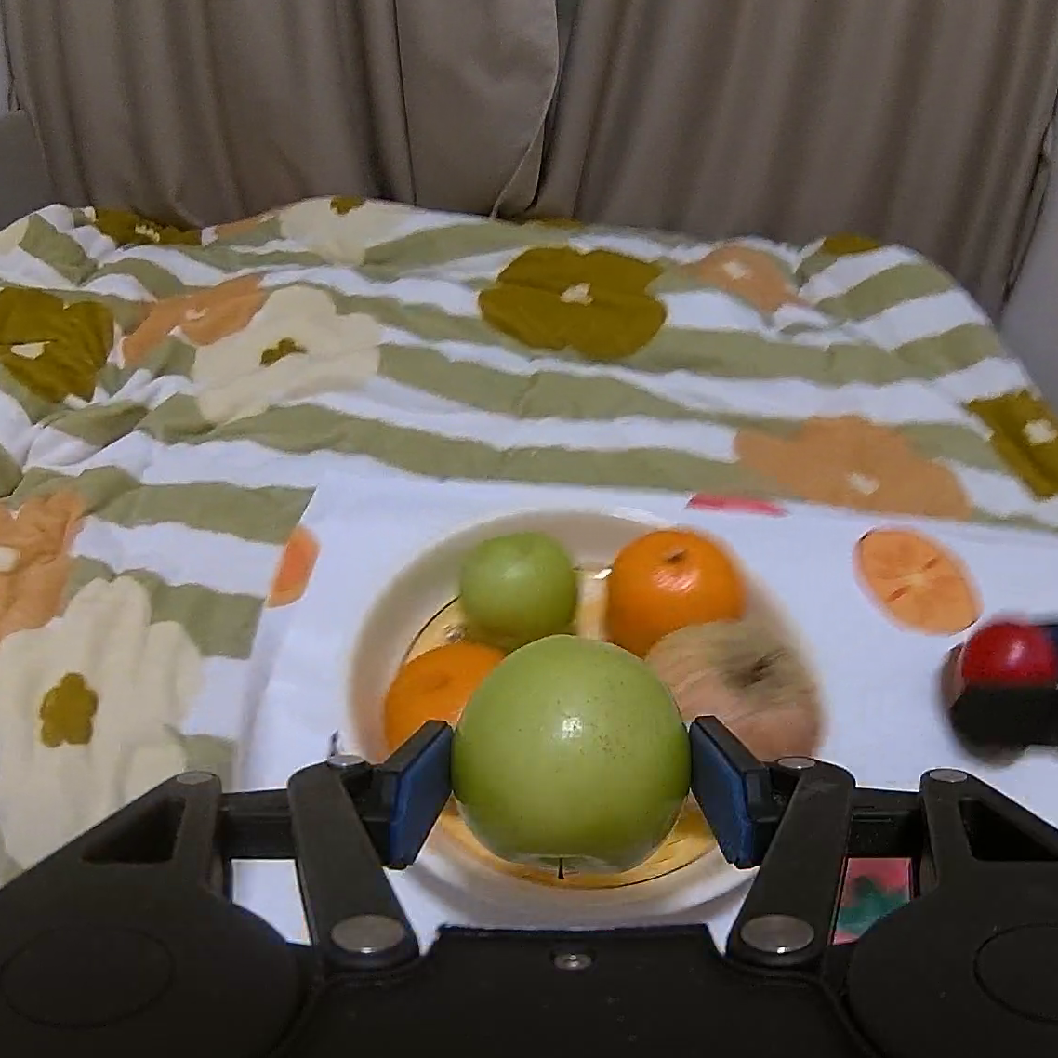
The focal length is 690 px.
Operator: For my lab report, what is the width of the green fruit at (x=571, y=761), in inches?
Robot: 1.9 inches.
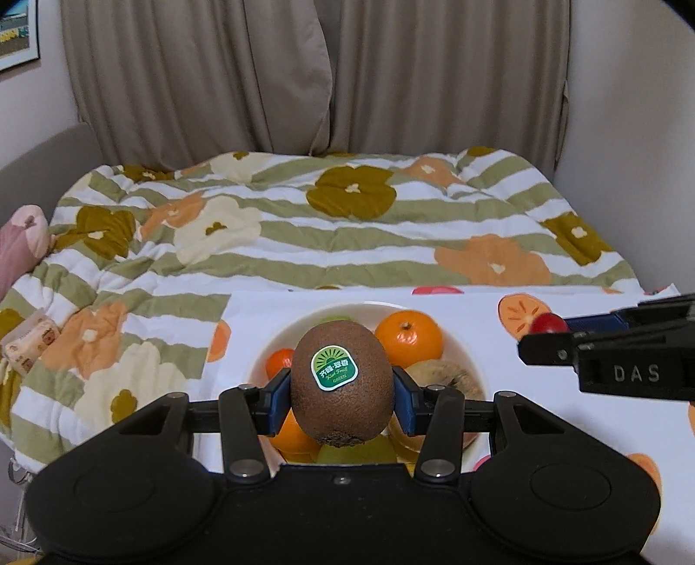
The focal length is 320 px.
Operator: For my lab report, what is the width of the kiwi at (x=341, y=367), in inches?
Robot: 1.7 inches.
